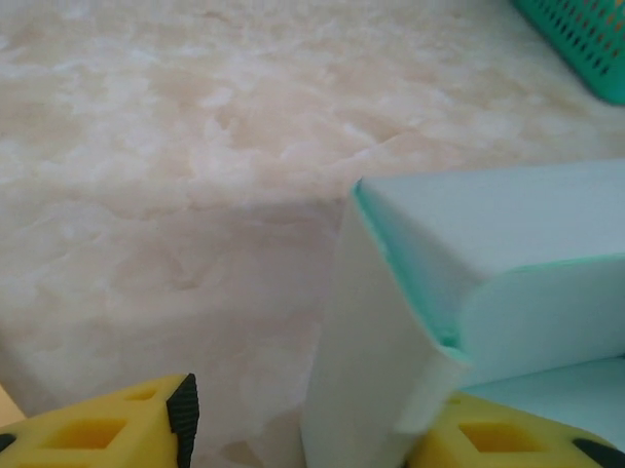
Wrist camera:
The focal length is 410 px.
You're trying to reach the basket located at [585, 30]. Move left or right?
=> right
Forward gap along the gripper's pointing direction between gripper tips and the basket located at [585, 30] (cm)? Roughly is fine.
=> 29 centimeters
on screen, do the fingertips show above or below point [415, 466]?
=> above
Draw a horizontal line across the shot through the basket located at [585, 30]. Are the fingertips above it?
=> no
